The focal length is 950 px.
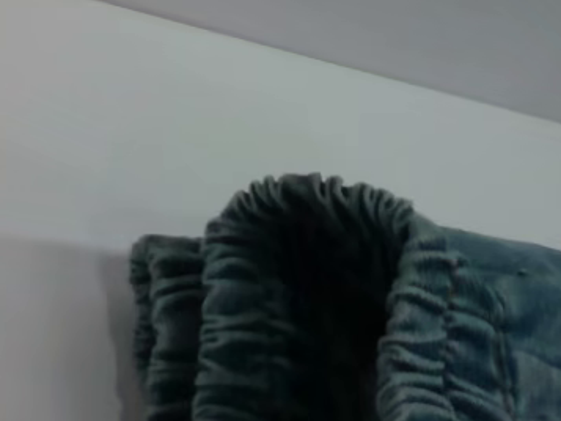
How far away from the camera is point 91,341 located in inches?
10.15

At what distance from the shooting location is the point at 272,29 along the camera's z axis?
1.250 feet

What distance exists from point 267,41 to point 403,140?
7.0 centimetres

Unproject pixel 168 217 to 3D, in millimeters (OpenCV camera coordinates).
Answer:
(-35, 2, 302)

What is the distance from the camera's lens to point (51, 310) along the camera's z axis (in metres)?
0.256

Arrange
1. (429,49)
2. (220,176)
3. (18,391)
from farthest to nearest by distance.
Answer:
(429,49) → (220,176) → (18,391)

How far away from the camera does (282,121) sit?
0.365m

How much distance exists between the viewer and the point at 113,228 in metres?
0.287

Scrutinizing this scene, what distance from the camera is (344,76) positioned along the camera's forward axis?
0.408 metres

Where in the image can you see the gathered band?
(310, 365)

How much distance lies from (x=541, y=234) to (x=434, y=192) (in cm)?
5.7

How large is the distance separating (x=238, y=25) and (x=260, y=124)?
46 millimetres

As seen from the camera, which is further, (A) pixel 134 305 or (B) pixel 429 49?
(B) pixel 429 49

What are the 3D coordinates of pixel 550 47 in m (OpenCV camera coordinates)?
(0.118, -0.072, 0.434)

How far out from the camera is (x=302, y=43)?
1.288ft

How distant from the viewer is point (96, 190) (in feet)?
0.956

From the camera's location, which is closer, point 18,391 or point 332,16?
point 18,391

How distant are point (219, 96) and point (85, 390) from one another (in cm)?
14.1
